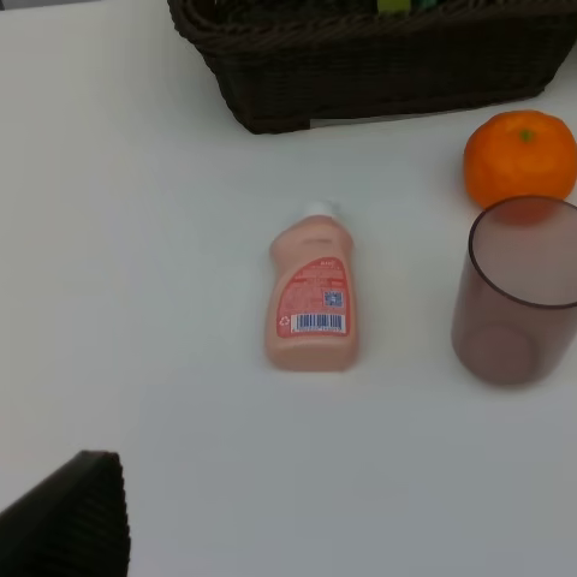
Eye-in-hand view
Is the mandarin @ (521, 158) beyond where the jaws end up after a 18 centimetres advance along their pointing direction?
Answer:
yes
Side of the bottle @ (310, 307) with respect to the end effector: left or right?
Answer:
I'm going with left.
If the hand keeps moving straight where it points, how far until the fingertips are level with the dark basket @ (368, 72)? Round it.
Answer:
It's 42 centimetres.
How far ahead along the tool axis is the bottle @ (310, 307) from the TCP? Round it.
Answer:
Approximately 28 centimetres.
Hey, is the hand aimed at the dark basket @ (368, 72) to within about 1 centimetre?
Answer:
no
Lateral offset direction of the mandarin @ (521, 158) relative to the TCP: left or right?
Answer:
Hmm, right.
